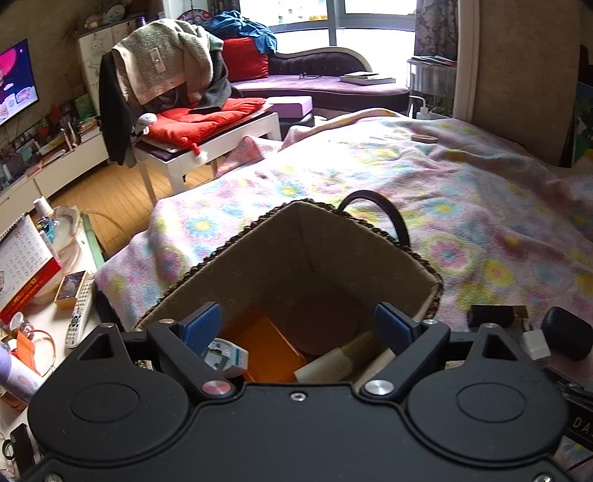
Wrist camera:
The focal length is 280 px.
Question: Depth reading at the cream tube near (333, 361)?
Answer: 0.225m or so.

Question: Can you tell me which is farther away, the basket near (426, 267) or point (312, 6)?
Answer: Point (312, 6) is the farther one.

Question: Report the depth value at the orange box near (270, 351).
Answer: Somewhere near 0.247m.

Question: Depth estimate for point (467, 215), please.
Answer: Roughly 0.368m.

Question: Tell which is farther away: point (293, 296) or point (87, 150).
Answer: point (87, 150)

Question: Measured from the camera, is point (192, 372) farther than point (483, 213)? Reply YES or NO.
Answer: NO

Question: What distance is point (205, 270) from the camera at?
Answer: 0.246m, roughly.

